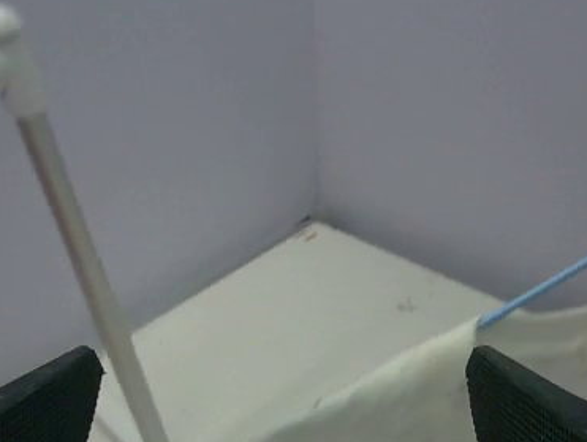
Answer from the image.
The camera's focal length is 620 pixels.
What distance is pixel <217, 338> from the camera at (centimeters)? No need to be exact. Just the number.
84
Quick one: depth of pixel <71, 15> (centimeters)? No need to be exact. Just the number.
70
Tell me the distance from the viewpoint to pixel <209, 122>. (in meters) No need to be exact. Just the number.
0.89
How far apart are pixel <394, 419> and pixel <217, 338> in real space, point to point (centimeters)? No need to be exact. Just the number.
58
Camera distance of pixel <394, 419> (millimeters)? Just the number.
277
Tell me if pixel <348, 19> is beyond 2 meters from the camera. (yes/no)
no
